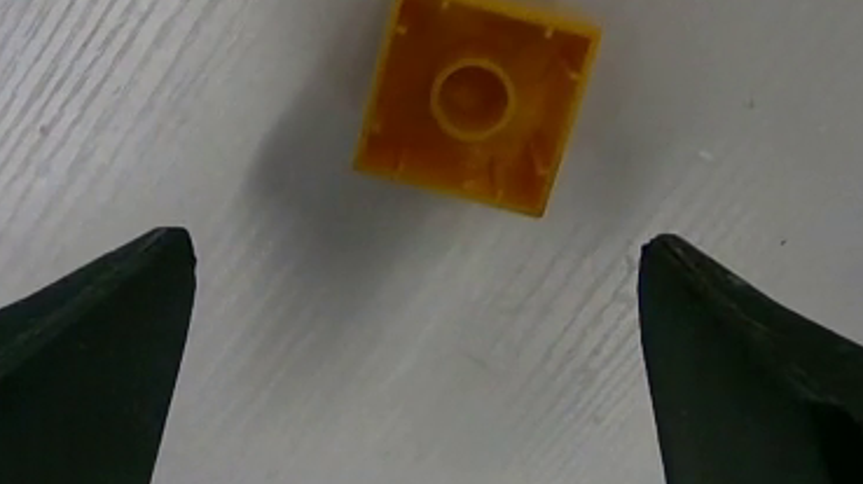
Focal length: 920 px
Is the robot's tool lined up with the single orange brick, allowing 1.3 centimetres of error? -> no
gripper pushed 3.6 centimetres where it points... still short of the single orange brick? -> no
